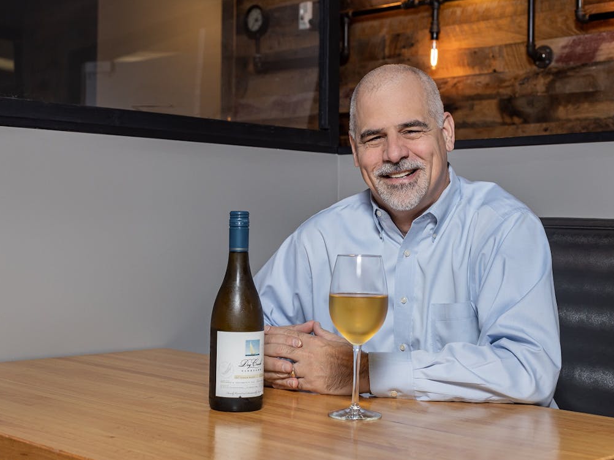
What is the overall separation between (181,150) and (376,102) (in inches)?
23.2

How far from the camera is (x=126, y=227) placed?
6.12 feet

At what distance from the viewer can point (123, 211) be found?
186 centimetres

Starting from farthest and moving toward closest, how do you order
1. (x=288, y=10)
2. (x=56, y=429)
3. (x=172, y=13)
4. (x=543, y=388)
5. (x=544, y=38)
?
1. (x=544, y=38)
2. (x=172, y=13)
3. (x=288, y=10)
4. (x=543, y=388)
5. (x=56, y=429)

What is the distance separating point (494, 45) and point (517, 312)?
2.96 meters

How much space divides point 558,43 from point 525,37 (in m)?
0.18

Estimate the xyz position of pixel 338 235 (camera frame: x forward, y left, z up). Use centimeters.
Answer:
(173, -6, -1)

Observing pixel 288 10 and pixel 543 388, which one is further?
pixel 288 10

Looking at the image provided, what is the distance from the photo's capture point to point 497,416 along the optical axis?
1.11 metres

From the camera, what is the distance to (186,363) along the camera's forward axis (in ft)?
5.16

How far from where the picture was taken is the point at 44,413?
109 cm

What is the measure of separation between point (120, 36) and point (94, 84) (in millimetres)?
764

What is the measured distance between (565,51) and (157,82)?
78.9 inches

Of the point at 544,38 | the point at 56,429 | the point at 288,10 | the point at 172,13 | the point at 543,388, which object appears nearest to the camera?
the point at 56,429

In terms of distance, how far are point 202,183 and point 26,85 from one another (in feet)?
1.53

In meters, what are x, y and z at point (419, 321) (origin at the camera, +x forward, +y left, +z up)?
(1.58, -0.21, -0.17)

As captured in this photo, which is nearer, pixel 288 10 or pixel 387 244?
pixel 387 244

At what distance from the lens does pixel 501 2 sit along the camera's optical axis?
13.3 feet

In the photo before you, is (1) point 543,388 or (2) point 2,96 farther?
(2) point 2,96

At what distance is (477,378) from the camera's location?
1.21 meters

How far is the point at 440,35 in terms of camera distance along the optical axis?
169 inches

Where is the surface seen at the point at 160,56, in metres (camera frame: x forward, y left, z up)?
(3.00, 0.52, 0.61)

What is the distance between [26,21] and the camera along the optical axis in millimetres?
2347
